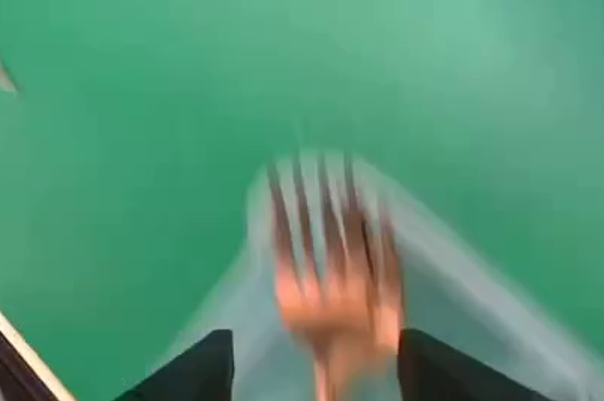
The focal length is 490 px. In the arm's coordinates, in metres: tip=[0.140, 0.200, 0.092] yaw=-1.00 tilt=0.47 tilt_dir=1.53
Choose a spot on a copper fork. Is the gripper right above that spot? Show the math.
Copper fork: at (333, 288)
Spot straight below the gripper: (366, 311)
Gap right in the picture ≈ -0.011 m
Gap up in the picture ≈ 0.006 m
Picture right, in the arm's axes = (cos(yaw), sin(yaw)) = (cos(-1.00), sin(-1.00)) = (0.540, -0.841)
Picture up, in the arm's axes = (-sin(yaw), cos(yaw)) = (0.841, 0.540)
Move = gap right × picture right + gap up × picture up = -0.011 × (0.540, -0.841) + 0.006 × (0.841, 0.540) = (-0.001, 0.012) m
Goal = tip + move = (0.140, 0.200) + (-0.001, 0.012) = (0.139, 0.212) m
Distance to move = √((-0.001)² + 0.012²) = 0.012 m
Lined up (within 0.02 m)? 0.012 < 0.02, so yes
